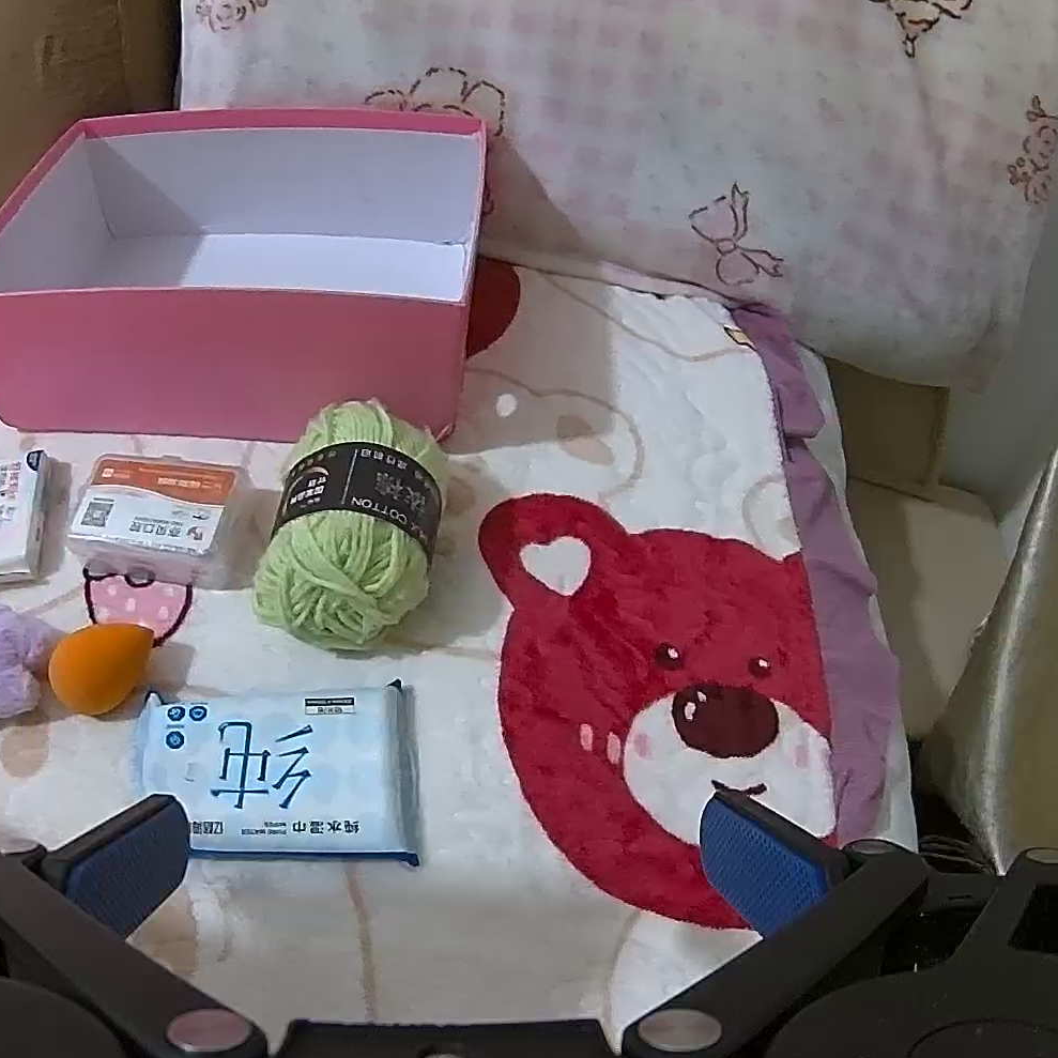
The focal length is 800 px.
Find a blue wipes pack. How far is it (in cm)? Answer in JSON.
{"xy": [280, 773], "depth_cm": 32.9}
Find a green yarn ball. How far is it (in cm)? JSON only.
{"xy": [355, 538], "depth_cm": 32.8}
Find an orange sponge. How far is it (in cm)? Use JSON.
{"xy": [98, 667], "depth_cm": 33.7}
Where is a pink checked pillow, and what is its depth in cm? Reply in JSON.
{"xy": [665, 94], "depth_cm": 40.6}
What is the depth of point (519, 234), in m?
0.51
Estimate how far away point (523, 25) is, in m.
0.39
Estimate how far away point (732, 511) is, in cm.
42.0
